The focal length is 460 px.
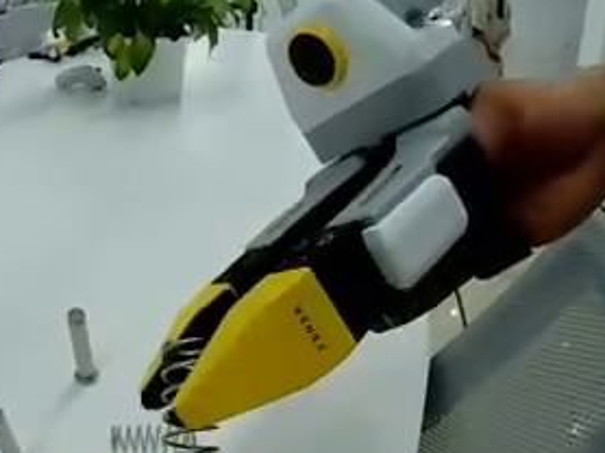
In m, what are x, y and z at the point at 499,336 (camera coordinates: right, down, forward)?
(0.148, 0.076, 0.311)

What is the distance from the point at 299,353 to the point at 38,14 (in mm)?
1558

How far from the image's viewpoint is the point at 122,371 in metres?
0.284

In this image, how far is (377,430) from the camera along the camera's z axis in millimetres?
283

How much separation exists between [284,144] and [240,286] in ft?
1.841

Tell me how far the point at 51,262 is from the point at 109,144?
0.292 meters

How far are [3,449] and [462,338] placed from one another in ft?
1.063

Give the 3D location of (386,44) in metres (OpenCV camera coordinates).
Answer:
(0.032, -0.065, 0.155)

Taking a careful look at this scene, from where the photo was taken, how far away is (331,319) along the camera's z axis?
0.380ft

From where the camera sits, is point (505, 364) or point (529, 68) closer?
point (505, 364)

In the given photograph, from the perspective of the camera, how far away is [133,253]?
40.2cm

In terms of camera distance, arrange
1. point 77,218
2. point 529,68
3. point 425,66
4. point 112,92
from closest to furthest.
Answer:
point 425,66 → point 77,218 → point 112,92 → point 529,68

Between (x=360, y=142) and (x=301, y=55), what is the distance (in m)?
0.042

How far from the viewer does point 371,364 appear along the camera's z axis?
334 mm

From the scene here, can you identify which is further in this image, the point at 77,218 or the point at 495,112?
the point at 77,218

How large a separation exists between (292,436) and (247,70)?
1.040m

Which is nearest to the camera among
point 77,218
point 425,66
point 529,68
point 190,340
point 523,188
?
point 190,340

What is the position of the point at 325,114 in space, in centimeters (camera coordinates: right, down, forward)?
(1.1, -4.6, 18.7)

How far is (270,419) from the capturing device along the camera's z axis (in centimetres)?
27.6

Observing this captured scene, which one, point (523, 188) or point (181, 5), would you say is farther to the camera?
point (181, 5)

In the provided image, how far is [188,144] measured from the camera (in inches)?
25.49

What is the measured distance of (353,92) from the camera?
17.3cm

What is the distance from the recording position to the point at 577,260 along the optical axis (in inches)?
10.54
